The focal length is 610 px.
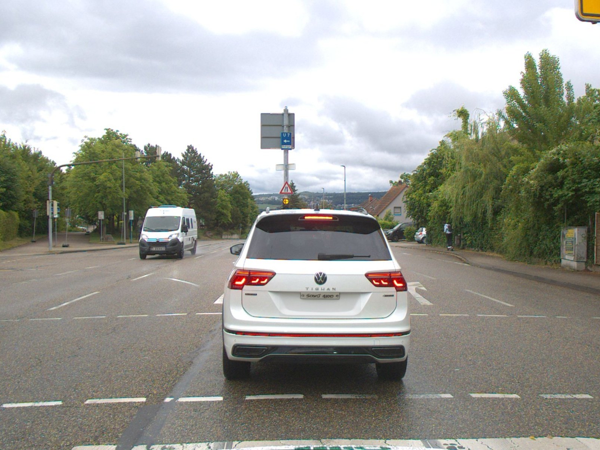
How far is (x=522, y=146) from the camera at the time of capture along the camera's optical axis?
2299 cm

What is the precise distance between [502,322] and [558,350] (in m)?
2.17

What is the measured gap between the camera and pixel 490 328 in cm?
921

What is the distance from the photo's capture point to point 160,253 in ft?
98.6

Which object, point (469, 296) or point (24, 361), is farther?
point (469, 296)

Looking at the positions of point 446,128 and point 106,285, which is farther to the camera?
point 446,128

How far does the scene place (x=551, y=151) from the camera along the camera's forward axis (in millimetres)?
20203

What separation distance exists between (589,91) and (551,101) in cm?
151

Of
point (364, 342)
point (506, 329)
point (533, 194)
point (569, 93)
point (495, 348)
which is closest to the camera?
point (364, 342)

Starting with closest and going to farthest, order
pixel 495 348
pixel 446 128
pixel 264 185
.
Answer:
1. pixel 495 348
2. pixel 264 185
3. pixel 446 128

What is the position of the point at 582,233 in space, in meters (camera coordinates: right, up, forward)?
(9.47, -0.27, 20.09)

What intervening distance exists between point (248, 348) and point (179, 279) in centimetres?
1268

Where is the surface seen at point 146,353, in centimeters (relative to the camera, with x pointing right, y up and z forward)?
(-183, -146, 727)

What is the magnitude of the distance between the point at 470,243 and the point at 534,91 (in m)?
16.6

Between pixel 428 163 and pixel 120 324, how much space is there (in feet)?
135

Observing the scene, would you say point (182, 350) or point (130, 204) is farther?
point (130, 204)

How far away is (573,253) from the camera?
807 inches

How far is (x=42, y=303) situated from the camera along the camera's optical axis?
42.4ft

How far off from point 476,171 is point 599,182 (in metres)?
15.3

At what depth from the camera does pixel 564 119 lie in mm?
23462

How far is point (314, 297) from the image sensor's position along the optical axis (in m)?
5.31

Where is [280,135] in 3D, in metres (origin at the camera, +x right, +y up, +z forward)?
(-1.12, 4.91, 34.86)

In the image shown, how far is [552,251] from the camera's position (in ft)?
74.6
